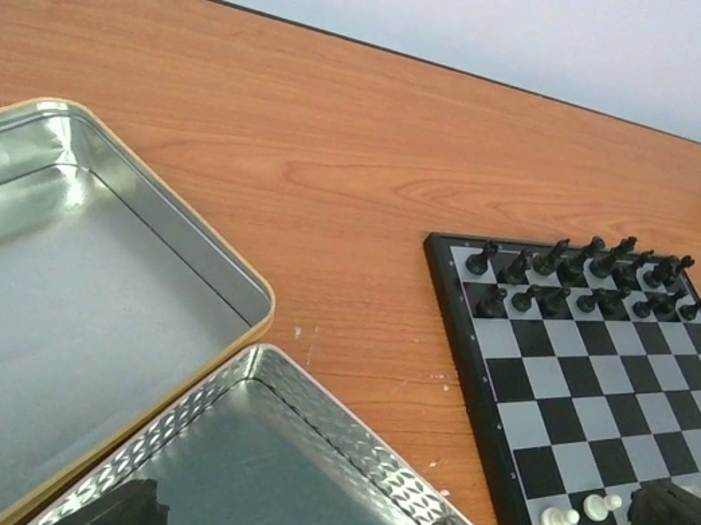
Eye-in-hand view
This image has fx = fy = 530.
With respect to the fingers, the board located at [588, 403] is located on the right.
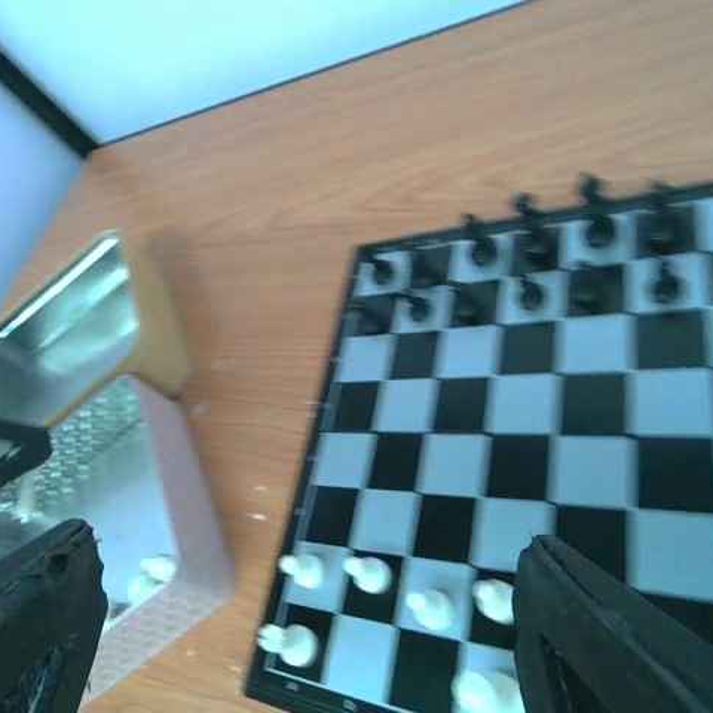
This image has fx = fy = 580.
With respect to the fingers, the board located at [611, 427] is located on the right.
